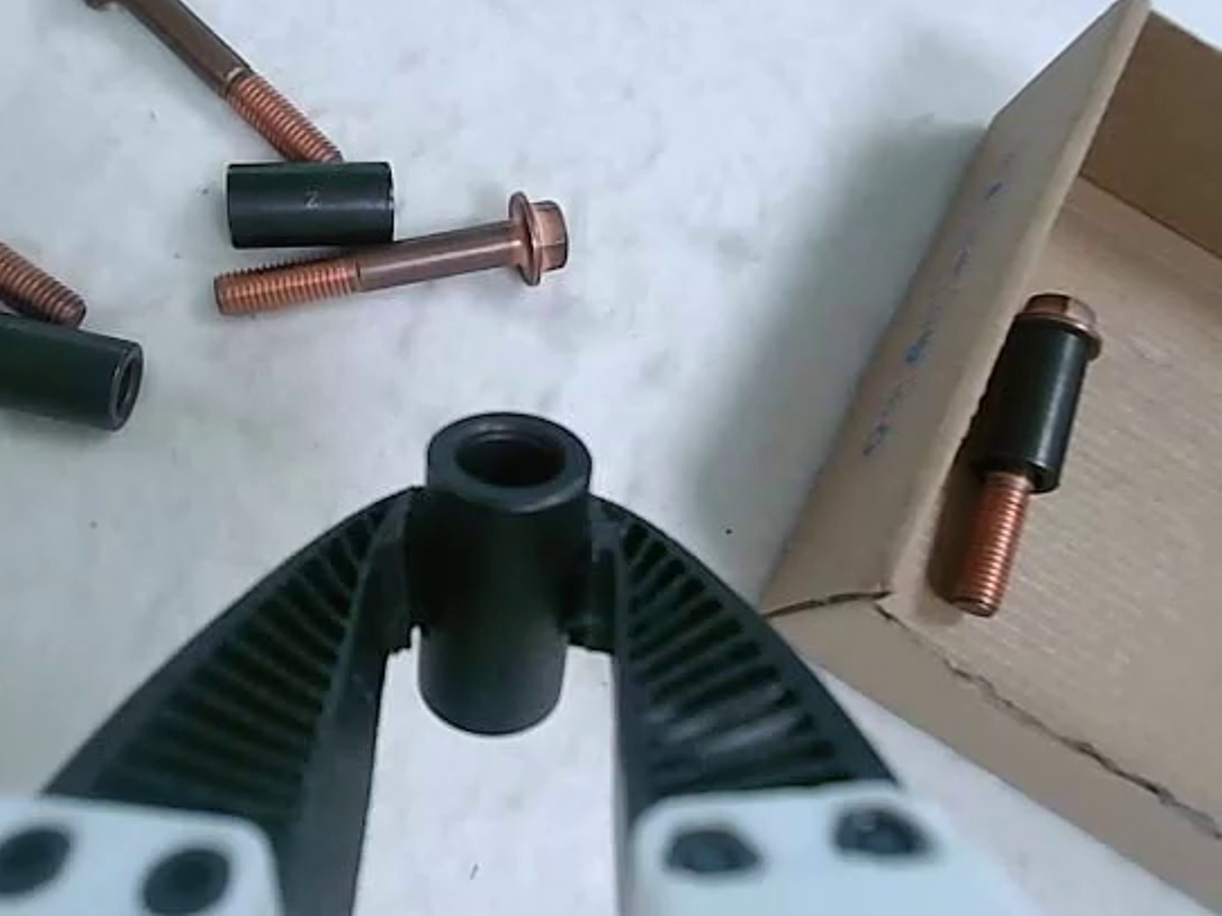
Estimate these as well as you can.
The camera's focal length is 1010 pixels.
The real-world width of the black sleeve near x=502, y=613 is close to 0.8in.
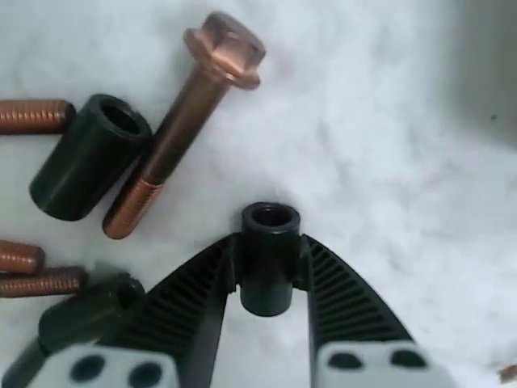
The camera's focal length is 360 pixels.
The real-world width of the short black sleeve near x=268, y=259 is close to 0.7in.
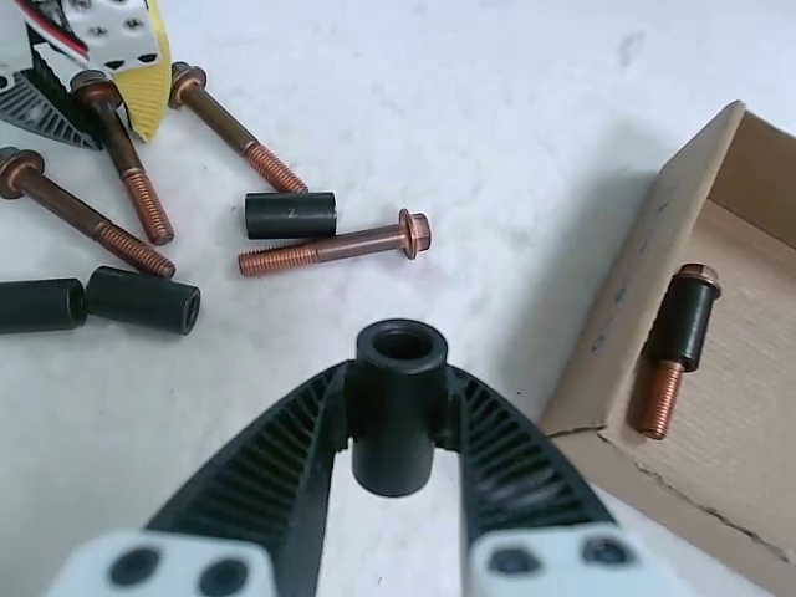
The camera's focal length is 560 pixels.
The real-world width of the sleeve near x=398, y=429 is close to 0.9in.
